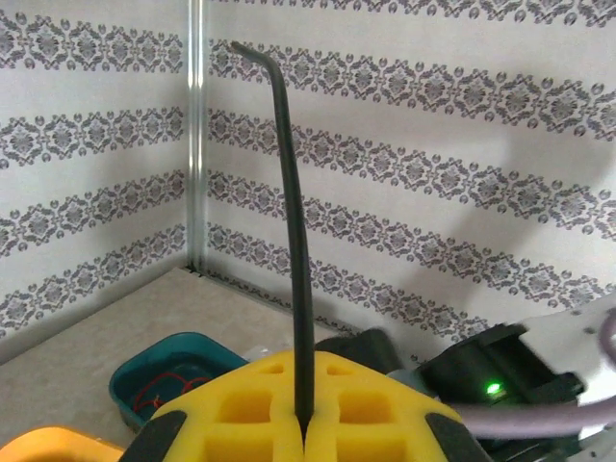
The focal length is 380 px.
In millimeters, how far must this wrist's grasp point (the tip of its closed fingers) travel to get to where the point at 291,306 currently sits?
804

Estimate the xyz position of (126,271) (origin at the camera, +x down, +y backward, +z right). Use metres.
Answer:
(0.079, -0.793, -0.368)

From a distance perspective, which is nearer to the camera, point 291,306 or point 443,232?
point 443,232

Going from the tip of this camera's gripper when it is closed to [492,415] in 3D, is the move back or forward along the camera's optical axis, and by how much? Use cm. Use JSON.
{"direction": "forward", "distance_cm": 11.8}

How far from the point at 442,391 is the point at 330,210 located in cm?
52.3

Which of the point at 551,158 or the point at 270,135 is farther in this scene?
the point at 270,135

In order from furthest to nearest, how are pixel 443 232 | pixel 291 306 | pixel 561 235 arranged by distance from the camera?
pixel 291 306, pixel 443 232, pixel 561 235

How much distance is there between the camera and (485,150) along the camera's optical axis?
58.3 cm

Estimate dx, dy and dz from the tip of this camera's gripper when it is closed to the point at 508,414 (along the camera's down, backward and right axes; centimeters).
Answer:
(6.7, -11.8, 11.6)

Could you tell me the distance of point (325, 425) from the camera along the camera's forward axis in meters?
0.06

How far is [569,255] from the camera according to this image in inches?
22.67

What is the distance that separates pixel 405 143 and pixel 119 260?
599 millimetres

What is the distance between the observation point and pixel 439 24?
1.827 feet

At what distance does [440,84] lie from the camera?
58.2 centimetres

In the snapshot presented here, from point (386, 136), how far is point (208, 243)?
51.9cm

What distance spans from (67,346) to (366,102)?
0.66 meters

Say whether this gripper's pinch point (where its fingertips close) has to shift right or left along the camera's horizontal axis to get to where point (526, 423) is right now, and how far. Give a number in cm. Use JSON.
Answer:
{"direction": "right", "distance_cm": 12.4}

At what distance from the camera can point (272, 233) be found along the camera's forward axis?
84.2 cm

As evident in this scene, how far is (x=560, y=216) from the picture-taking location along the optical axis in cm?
56.4

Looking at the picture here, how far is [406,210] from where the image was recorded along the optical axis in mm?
677

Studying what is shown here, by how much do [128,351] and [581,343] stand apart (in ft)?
2.12

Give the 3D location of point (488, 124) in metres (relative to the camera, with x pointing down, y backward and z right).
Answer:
(-0.166, -0.570, 0.283)

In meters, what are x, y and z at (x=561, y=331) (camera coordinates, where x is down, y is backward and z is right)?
(0.064, -0.247, 0.171)

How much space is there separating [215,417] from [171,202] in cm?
84.3

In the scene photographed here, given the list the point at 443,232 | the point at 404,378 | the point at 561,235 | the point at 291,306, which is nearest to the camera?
the point at 404,378

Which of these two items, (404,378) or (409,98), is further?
(409,98)

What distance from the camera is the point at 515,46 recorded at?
1.714ft
